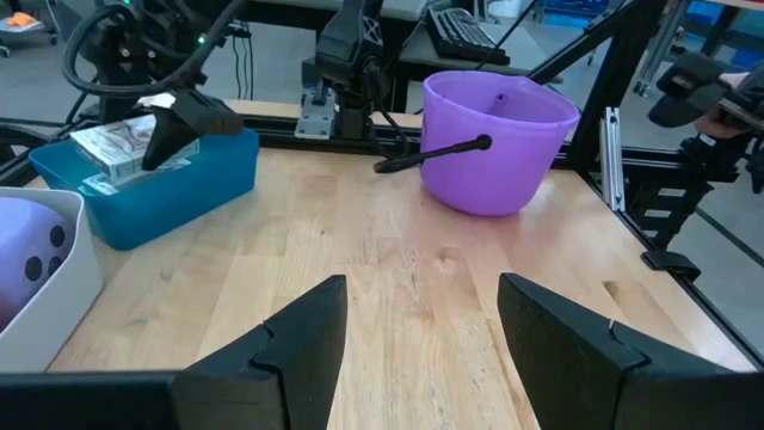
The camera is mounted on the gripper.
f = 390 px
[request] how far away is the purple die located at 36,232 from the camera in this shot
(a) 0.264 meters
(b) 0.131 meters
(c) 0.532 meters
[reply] (a) 0.264 meters
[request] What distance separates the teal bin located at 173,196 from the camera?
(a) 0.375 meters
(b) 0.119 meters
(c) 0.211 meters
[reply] (a) 0.375 meters
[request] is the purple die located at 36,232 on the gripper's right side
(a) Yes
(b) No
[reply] (b) No
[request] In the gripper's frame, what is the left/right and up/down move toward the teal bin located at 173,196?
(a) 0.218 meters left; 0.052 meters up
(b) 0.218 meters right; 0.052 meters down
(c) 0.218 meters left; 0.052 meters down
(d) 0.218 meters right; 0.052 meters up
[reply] (c) 0.218 meters left; 0.052 meters down
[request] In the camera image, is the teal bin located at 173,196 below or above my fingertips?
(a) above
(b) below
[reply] (a) above
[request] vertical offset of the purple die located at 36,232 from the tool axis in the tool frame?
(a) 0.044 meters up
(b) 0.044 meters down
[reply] (b) 0.044 meters down
